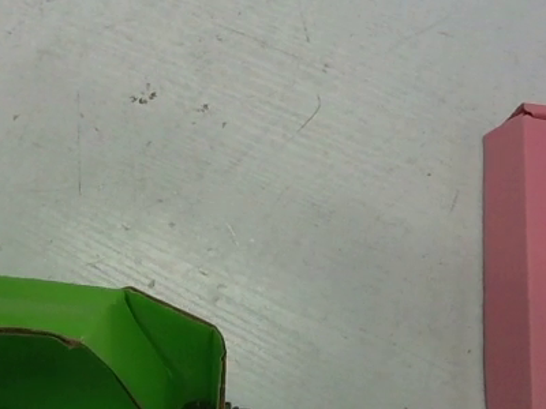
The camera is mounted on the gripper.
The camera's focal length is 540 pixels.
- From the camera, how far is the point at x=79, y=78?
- 232 mm
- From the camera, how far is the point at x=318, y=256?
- 210 mm
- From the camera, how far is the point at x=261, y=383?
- 190 mm
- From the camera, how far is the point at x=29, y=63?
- 233 mm
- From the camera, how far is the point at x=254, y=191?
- 218 mm
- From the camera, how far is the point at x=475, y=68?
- 250 mm
